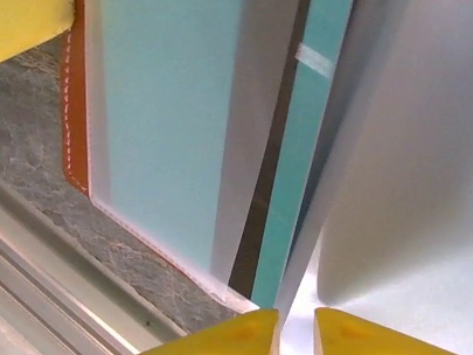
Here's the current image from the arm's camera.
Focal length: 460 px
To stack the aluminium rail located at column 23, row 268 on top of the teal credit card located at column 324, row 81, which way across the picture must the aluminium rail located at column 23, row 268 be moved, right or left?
Right

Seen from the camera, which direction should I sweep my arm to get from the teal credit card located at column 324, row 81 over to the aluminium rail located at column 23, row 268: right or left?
Left

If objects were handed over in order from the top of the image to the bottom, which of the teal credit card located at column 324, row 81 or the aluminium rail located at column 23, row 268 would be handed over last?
The aluminium rail

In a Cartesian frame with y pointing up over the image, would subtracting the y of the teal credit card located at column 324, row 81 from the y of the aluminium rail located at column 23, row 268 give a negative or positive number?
Negative

